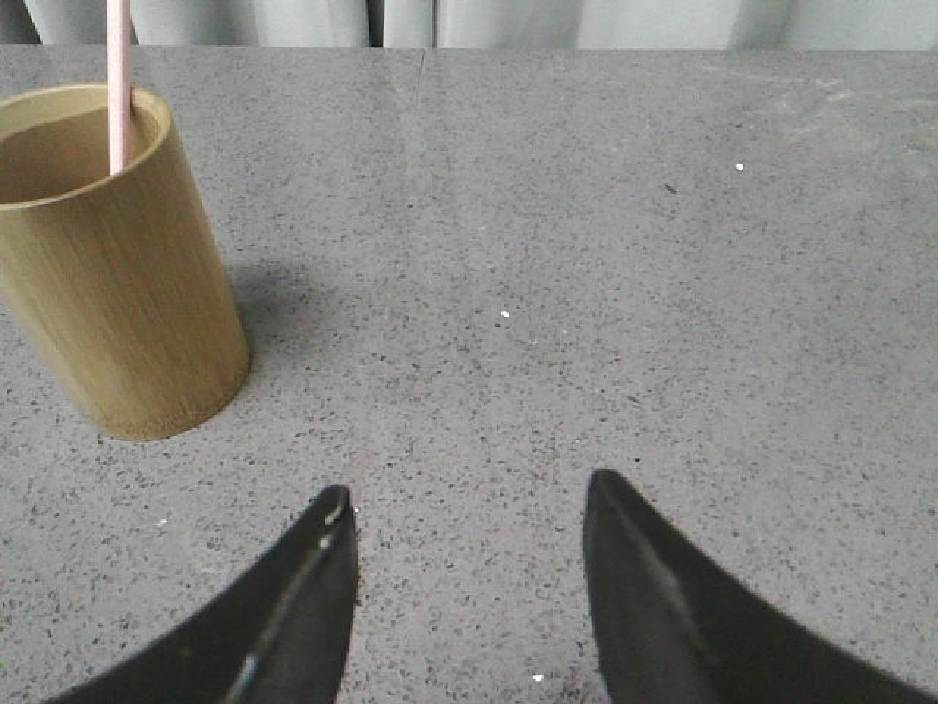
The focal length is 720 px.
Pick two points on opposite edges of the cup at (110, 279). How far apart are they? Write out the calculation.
Real size ≈ 14.6 cm
Edges: (48, 89), (162, 436)
Size in pixels = √((162 − 48)² + (436 − 89)²) = 365 px
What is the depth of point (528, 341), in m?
0.363
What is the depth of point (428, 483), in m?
0.306
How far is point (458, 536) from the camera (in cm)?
29.0
